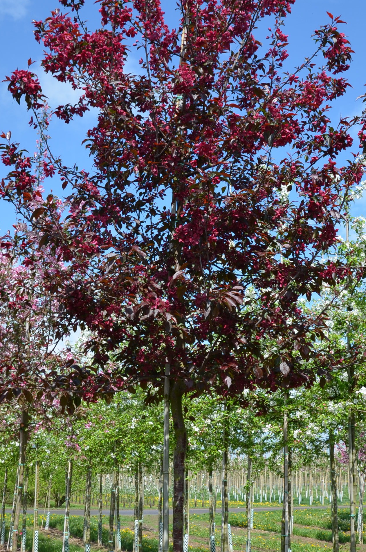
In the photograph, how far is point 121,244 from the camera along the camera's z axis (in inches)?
189

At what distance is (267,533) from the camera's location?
106 ft

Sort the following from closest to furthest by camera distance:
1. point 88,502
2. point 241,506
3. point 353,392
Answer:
point 353,392 < point 88,502 < point 241,506

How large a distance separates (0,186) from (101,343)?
1668mm

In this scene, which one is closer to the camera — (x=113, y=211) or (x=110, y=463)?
(x=113, y=211)

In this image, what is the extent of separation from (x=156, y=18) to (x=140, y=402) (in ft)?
33.7

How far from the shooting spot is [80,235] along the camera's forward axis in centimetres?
458

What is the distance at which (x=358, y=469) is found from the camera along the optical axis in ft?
89.1

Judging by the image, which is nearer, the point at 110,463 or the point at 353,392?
the point at 353,392

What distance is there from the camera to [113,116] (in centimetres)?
468

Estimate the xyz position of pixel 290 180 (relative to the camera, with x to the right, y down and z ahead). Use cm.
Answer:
(86, -75, 474)

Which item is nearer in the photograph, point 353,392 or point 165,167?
point 165,167

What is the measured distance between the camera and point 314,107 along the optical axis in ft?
16.1

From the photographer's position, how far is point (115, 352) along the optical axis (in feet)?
19.1

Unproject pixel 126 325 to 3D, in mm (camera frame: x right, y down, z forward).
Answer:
(-453, 403, 4644)

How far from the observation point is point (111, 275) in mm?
4159

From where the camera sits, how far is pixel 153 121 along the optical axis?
4.76 metres

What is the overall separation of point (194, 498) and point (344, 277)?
62807mm

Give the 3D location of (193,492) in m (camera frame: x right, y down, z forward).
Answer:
(1.22, 24.87, 64.51)

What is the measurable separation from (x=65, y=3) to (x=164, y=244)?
2.06 metres

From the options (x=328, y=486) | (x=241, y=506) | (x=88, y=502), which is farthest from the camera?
(x=328, y=486)

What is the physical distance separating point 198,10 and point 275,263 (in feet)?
7.12

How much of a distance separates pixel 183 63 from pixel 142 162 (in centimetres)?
87
